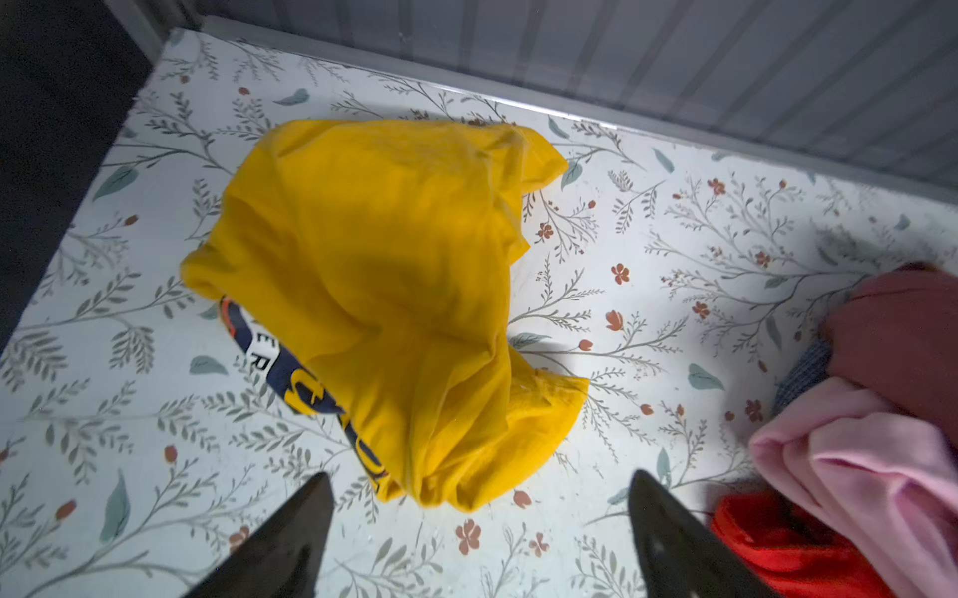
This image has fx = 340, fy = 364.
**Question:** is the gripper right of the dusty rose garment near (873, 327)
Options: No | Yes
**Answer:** No

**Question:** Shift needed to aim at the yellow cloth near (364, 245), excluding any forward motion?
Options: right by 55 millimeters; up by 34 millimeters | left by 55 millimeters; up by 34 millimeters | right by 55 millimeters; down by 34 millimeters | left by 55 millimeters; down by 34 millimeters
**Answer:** left by 55 millimeters; up by 34 millimeters

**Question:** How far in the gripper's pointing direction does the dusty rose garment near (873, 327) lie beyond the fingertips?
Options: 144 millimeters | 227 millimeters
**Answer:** 144 millimeters

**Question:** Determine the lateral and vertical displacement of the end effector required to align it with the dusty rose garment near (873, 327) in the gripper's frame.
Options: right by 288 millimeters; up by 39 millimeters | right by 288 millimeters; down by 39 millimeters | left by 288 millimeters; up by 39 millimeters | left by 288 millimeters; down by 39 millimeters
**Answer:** right by 288 millimeters; down by 39 millimeters

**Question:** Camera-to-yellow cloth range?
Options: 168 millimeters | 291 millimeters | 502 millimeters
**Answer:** 168 millimeters

